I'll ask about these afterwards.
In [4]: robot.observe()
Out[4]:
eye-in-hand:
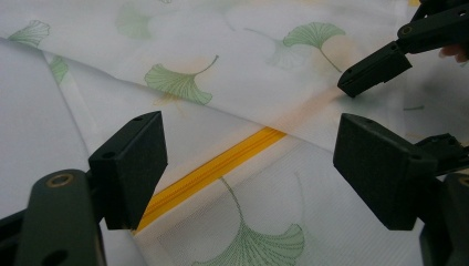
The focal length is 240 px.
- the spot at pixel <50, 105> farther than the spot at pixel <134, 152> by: 0.086m.
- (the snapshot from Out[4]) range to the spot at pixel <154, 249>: 0.117m.
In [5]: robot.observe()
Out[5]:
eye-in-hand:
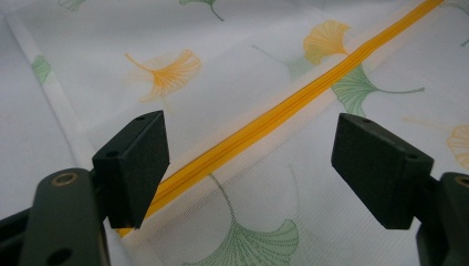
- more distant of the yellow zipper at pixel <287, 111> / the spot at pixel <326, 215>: The yellow zipper at pixel <287, 111>.
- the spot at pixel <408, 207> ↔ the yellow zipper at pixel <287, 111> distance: 0.092m.
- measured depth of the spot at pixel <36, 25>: 0.200m.
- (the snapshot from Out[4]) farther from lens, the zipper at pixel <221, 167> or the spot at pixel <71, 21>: The spot at pixel <71, 21>.
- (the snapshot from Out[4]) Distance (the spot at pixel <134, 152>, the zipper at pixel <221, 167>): 0.072m.
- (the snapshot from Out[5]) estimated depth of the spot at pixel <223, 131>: 0.148m.
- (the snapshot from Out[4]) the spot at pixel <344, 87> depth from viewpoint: 0.168m.
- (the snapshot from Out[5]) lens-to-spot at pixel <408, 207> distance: 0.074m.
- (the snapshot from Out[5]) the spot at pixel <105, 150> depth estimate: 0.072m.
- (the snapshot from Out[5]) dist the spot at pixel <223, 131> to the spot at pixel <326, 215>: 0.074m.
